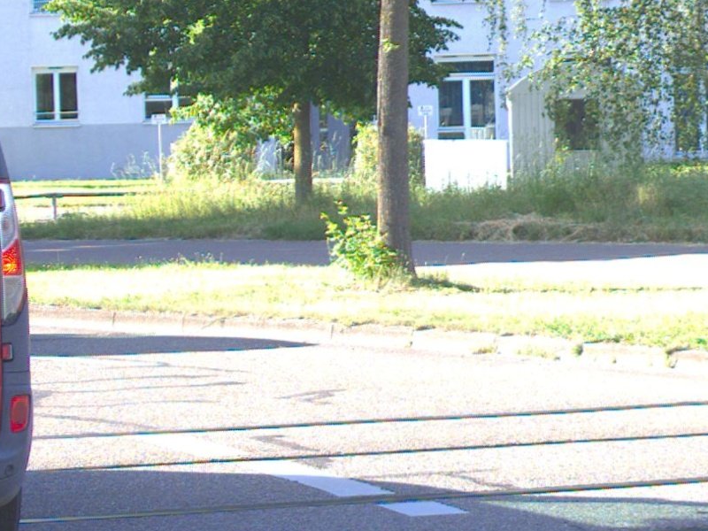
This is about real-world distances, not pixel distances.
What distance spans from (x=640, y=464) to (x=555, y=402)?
10.0 ft

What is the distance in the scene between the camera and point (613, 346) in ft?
64.3

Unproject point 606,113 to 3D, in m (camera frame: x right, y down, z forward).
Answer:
(4.03, -2.40, 48.15)

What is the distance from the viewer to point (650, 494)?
12283 mm

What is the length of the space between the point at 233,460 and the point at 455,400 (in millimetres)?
2872

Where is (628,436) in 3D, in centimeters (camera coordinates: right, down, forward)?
(133, 82, 1467)

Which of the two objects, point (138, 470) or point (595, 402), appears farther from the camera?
point (595, 402)

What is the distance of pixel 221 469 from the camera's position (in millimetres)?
13475

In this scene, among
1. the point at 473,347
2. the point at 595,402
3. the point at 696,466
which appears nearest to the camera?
the point at 696,466

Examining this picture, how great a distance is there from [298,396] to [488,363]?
274 cm

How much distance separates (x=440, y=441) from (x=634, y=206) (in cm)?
1923

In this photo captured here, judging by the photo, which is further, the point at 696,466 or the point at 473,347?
the point at 473,347

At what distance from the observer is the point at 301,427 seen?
15.2 metres

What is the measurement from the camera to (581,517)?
11.6 metres

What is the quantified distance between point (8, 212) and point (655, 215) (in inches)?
929

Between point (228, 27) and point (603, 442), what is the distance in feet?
91.9

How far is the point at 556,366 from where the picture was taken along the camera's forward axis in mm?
18833

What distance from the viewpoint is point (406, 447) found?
1432cm

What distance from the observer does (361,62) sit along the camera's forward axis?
3873cm

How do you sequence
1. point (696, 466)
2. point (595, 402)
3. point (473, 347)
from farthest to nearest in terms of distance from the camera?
point (473, 347)
point (595, 402)
point (696, 466)

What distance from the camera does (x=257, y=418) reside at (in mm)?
15821

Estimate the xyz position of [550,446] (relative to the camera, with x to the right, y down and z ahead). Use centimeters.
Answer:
(92, 84, 1424)
